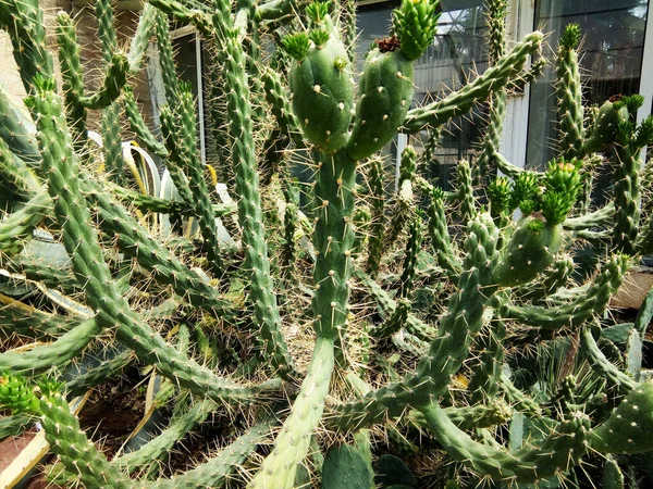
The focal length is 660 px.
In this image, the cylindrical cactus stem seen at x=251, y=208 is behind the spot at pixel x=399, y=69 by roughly 19 centimetres.
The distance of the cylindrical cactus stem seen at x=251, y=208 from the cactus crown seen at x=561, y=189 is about 29 centimetres.
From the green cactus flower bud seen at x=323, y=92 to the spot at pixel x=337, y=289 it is 15 centimetres.
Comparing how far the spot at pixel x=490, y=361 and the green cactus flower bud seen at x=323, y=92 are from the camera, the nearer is the green cactus flower bud seen at x=323, y=92.
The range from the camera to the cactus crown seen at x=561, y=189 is 38 centimetres.
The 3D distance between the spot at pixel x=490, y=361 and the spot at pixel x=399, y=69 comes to 29 centimetres.
